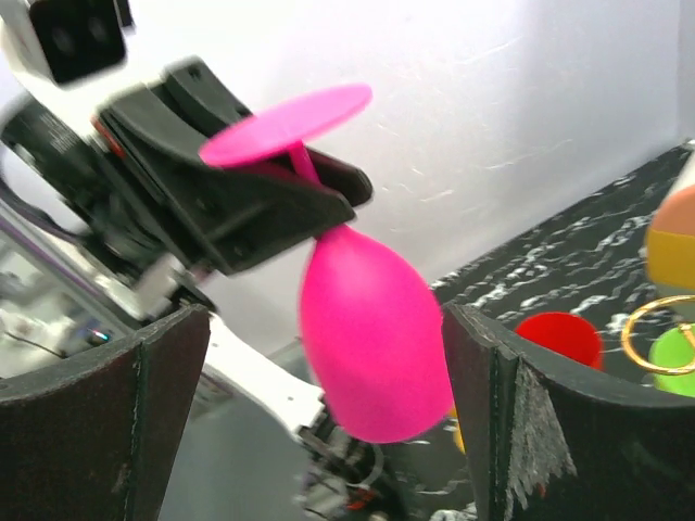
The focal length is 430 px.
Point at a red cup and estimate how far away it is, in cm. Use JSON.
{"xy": [559, 335], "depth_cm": 45.7}
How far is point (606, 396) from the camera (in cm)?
6.4
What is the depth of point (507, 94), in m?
0.68
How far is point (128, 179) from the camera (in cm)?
20.5
